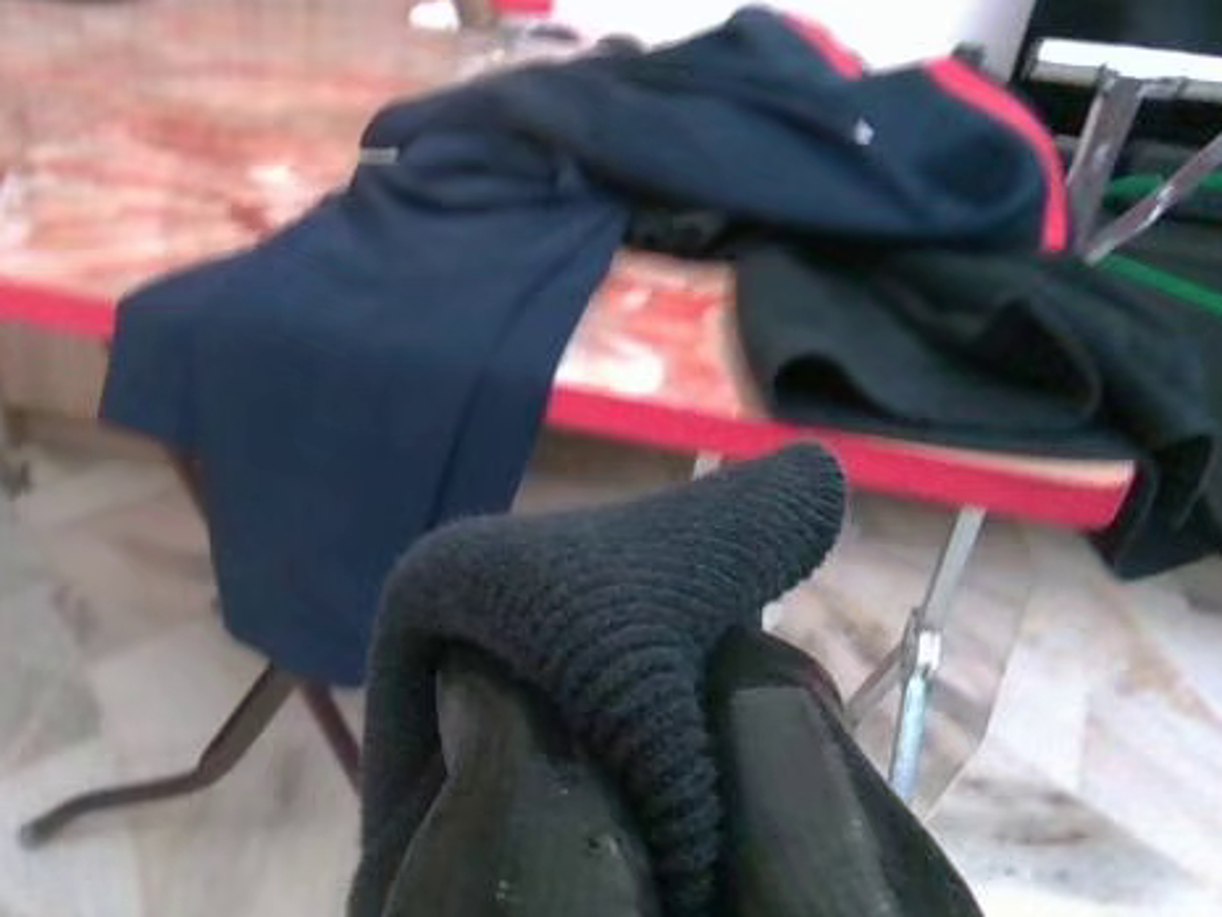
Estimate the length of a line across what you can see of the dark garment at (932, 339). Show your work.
Physical size ≈ 21.8 cm
Edge pixels: (743, 252), (1206, 466)
Size in the image = √((1206 − 743)² + (466 − 252)²) = 510 px
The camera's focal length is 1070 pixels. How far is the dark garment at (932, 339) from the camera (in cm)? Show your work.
Depth = focal length × physical size ÷ size in the image = 1070 × 21.8 ÷ 510 = 45.7 cm
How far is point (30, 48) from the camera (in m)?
0.91
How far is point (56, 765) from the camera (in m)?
1.13
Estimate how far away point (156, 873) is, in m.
1.03
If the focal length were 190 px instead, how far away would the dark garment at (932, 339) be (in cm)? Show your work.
Depth = focal length × physical size ÷ size in the image = 190 × 21.8 ÷ 510 = 8.1 cm
